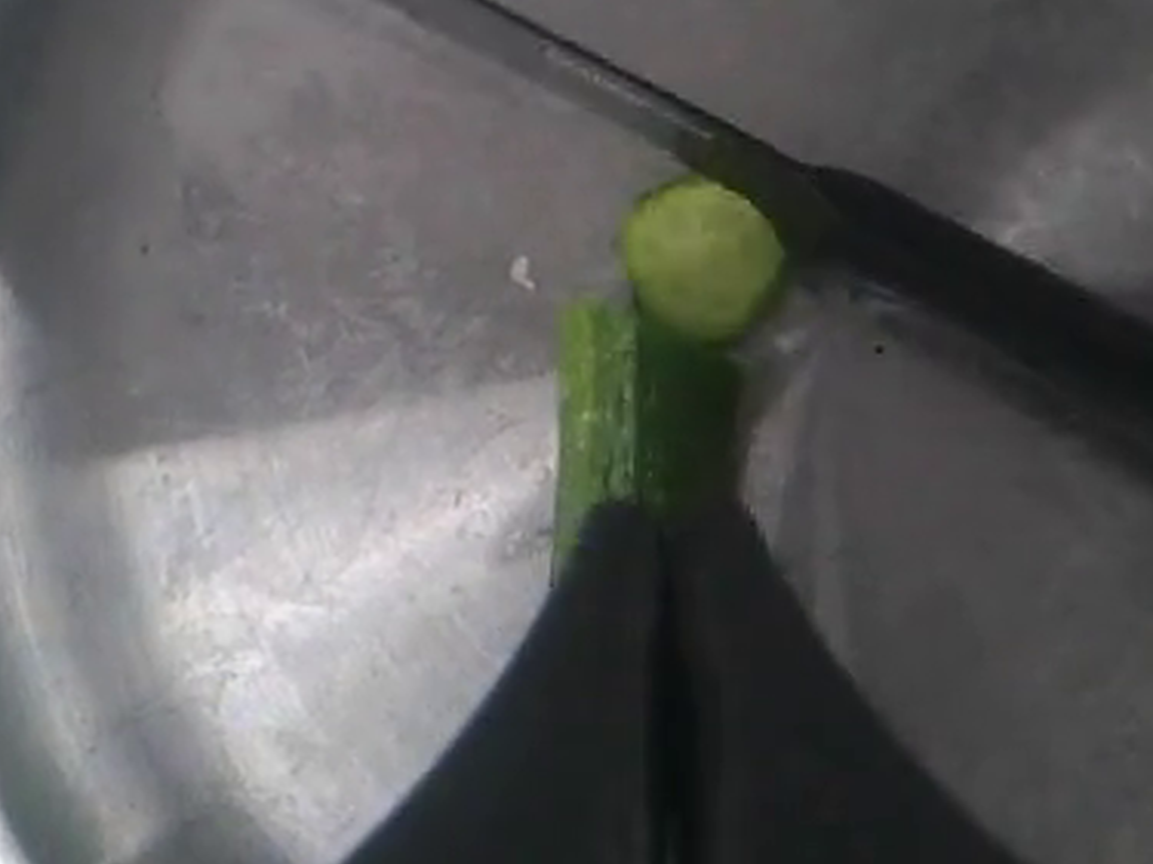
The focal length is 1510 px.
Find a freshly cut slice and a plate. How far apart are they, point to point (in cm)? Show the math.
Freshly cut slice: at (702, 259), depth ≈ 20.4 cm
Plate: at (284, 558), depth ≈ 21.1 cm
Difference in the image plane ≈ 7.1 cm
Depth difference = 21.1 − 20.4 = 0.7 cm
Distance = √(difference in the image plane² + depth difference²) = √(7.1² + 0.7²) = 7.1 cm
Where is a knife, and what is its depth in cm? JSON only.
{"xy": [899, 235], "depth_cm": 21.8}
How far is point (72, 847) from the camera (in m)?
0.203
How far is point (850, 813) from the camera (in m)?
0.075
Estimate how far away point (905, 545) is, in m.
0.211
